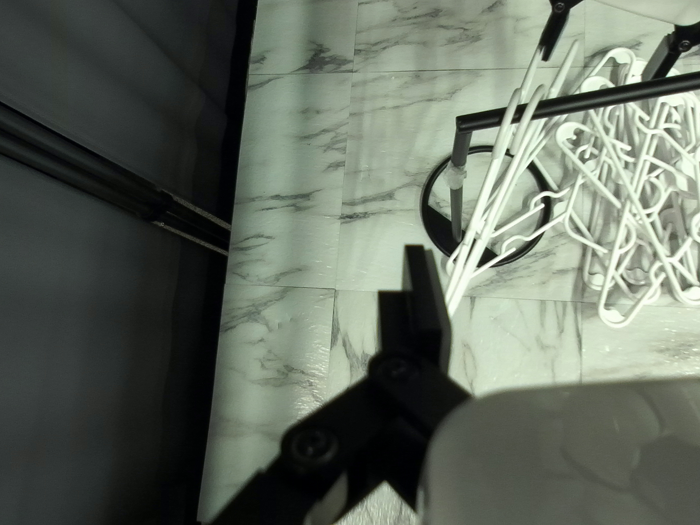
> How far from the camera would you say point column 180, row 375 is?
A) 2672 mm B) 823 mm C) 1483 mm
B
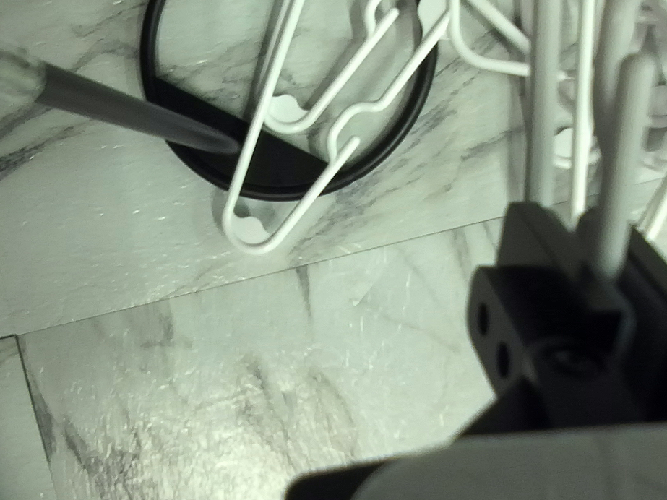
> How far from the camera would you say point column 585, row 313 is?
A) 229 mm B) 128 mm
B
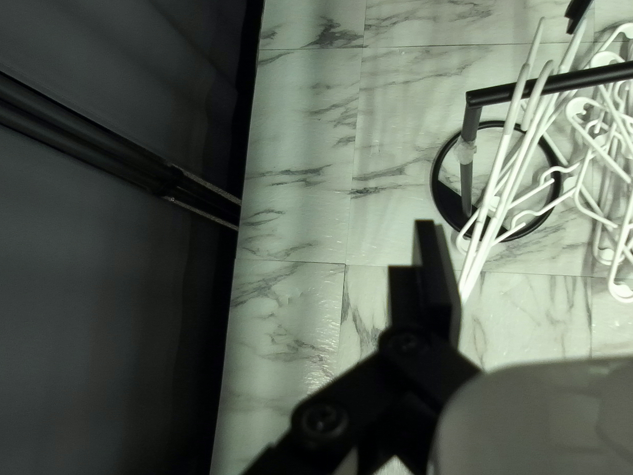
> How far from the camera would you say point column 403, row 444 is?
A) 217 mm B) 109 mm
B
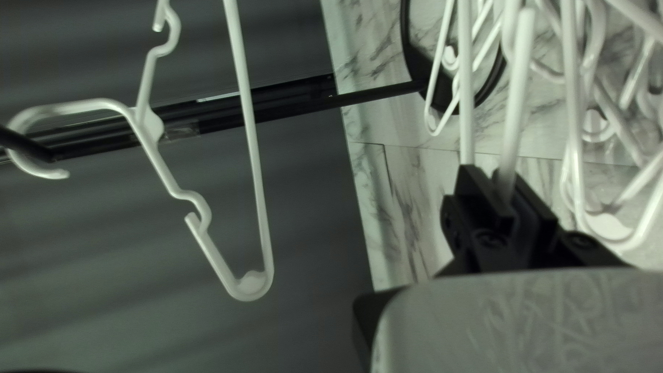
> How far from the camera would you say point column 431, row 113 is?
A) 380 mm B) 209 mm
A
